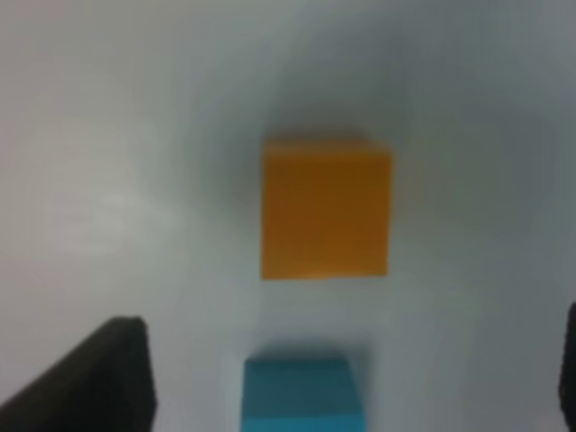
Input: Do you think the orange block at [325, 188] is narrow enough for the gripper fingers if they open to 1in?
A: No
B: Yes
Output: A: No
Input: For the blue cube at [304, 395] to reach the location of the orange block at [325, 188], what distances along the camera's left/right, up/down and forward/back are needed?
A: 0.3in to the right; 2.8in down; 1.1in back
B: 0.3in to the right; 2.8in up; 1.1in back
Output: B: 0.3in to the right; 2.8in up; 1.1in back
